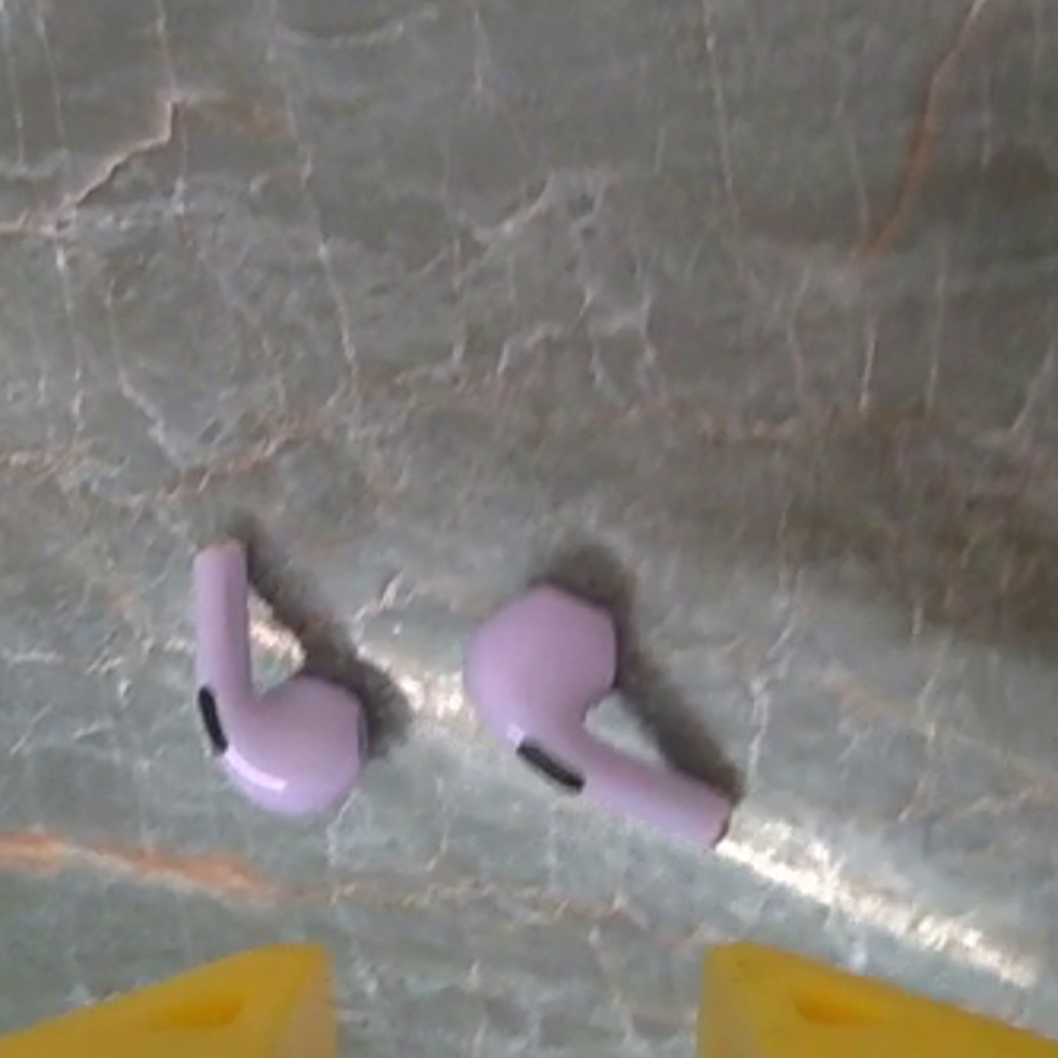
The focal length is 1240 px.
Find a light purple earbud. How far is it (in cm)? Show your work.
Pixel: (540, 663)
Opposite edges: (506, 605), (644, 821)
Apparent size = sqrt((644 - 506)^2 + (821 - 605)^2) = 256 px
Actual size ≈ 2.6 cm
Distance = focal length * actual size / apparent size = 1240 * 2.6 / 256 = 12.6 cm
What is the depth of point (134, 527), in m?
0.154
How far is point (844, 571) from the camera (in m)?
0.122
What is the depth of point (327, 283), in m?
0.135
